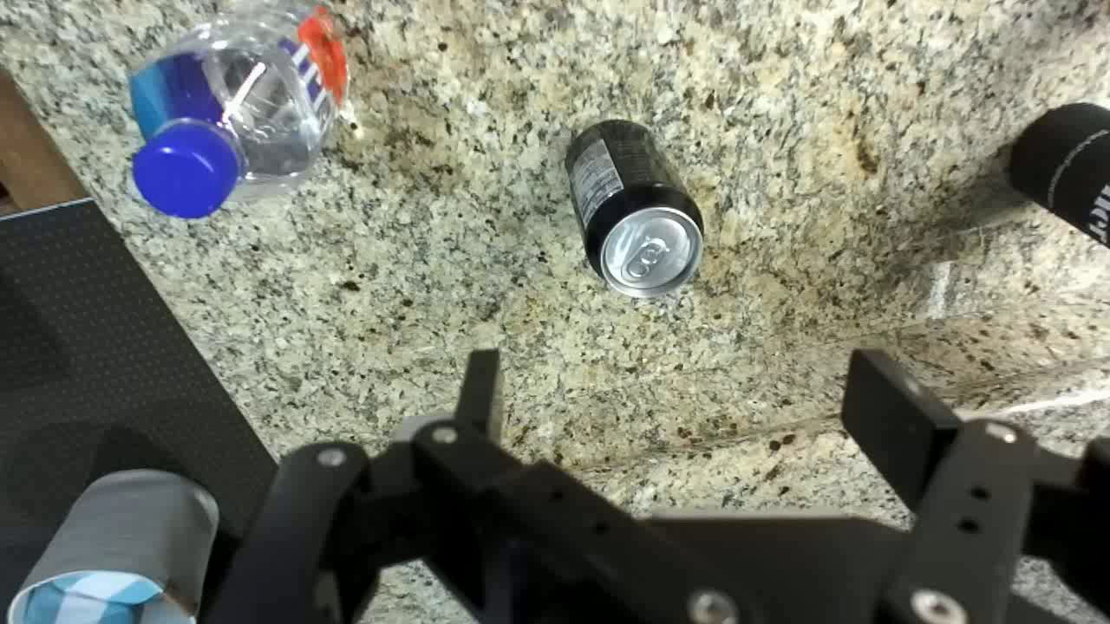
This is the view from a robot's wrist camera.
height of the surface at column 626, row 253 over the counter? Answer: approximately 12.1 centimetres
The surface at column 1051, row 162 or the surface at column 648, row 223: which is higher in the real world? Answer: the surface at column 648, row 223
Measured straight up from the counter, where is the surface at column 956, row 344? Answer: approximately 3.3 centimetres
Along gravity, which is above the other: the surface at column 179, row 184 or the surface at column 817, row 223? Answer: the surface at column 179, row 184
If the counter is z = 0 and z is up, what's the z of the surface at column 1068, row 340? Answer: approximately 5.2 centimetres
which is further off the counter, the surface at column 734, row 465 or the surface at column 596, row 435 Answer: the surface at column 734, row 465
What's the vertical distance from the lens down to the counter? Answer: approximately 40.1 centimetres
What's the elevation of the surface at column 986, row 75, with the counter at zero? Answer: approximately 0.0 centimetres
